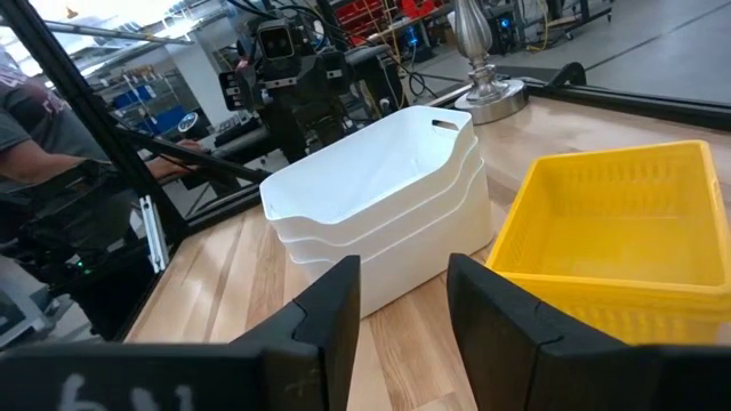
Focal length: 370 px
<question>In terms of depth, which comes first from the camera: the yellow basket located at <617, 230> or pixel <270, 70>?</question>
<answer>the yellow basket located at <617, 230></answer>
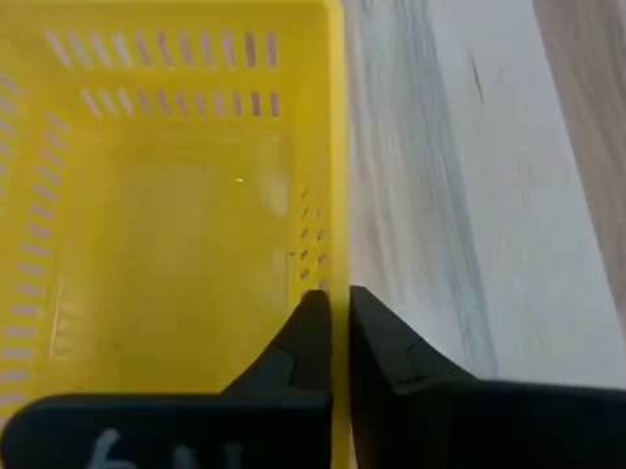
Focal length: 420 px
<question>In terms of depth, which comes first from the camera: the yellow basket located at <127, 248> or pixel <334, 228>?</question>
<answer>pixel <334, 228></answer>
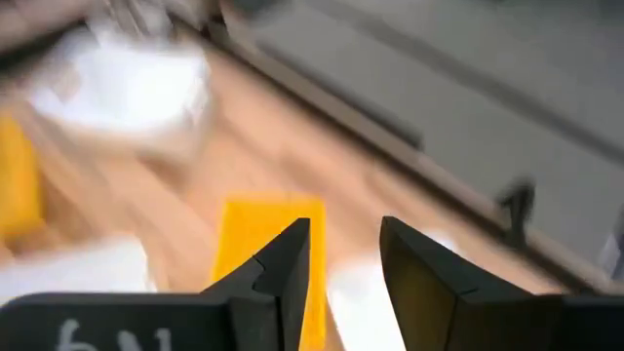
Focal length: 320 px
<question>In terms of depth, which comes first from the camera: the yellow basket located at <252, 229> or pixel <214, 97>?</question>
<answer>the yellow basket located at <252, 229></answer>
